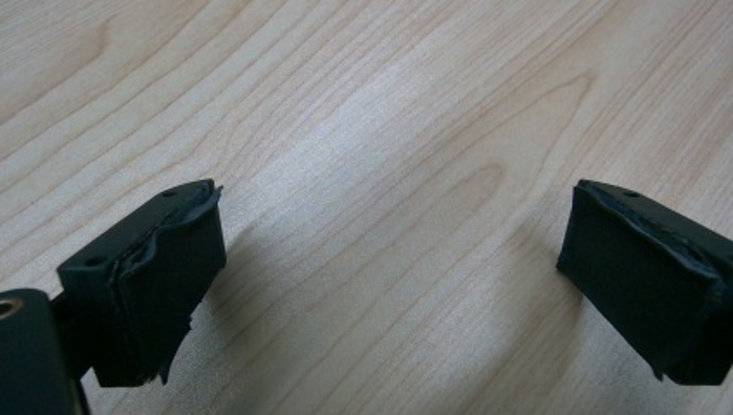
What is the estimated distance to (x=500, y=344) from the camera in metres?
0.09

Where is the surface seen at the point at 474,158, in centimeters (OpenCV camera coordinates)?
(3.2, -1.5, 11.0)

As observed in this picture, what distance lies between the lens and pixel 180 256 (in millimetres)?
72

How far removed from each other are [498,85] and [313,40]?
0.208 ft

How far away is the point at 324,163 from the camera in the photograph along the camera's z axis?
0.11 metres

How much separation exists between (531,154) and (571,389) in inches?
2.49

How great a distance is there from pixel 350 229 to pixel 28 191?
0.299 ft

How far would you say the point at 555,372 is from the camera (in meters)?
0.09

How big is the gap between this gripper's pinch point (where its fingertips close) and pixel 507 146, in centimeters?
3.8

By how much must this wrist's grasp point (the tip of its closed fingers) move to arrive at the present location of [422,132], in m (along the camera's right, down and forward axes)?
(0.007, -0.025, 0.002)

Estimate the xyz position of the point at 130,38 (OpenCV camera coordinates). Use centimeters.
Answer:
(-8.0, -5.8, 12.7)

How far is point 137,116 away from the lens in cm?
11.4

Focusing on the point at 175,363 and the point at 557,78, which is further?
the point at 557,78

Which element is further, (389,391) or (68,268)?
(389,391)

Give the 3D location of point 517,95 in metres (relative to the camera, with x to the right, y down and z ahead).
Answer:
(0.048, -0.036, 0.119)

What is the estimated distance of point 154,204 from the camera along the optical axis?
3.02 inches

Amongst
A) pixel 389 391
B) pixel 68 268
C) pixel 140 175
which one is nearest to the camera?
pixel 68 268

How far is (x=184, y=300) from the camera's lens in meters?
0.07

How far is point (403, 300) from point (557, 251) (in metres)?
0.04

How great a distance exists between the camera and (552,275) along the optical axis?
98 mm

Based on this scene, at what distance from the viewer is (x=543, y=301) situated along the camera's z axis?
95mm

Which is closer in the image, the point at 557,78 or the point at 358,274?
the point at 358,274

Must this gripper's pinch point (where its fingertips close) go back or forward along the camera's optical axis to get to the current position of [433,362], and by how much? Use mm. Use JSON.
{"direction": "back", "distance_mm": 22}

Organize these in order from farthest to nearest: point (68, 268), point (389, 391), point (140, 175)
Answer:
point (140, 175), point (389, 391), point (68, 268)

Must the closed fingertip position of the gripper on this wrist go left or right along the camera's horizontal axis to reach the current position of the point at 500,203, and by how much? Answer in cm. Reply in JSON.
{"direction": "right", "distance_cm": 2.8}
